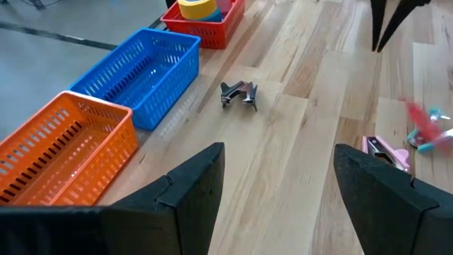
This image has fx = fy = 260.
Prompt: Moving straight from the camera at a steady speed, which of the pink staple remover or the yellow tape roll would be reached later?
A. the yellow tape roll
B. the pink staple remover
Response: A

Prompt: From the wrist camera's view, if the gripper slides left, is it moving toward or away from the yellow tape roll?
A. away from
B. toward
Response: B

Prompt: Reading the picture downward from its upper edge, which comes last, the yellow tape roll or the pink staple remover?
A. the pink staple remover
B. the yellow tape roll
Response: A

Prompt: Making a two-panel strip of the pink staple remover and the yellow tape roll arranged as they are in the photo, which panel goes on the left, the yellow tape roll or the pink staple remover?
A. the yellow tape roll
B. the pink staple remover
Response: A

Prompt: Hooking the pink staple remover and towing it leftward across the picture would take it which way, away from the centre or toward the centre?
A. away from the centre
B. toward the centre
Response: B

